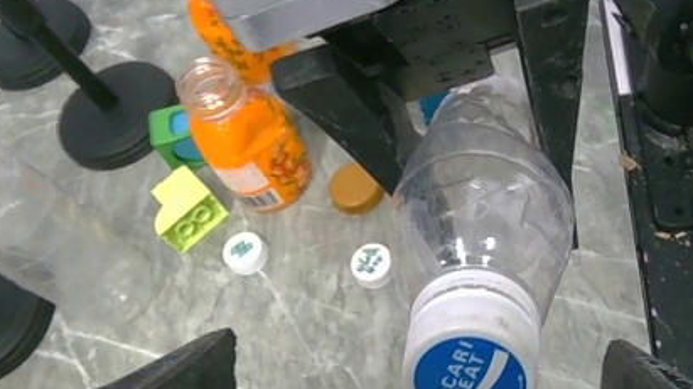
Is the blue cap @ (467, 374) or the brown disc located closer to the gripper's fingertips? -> the blue cap
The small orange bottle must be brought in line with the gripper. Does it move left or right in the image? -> right
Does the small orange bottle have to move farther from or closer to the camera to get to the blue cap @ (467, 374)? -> closer
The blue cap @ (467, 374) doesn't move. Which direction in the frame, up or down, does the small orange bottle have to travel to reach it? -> down
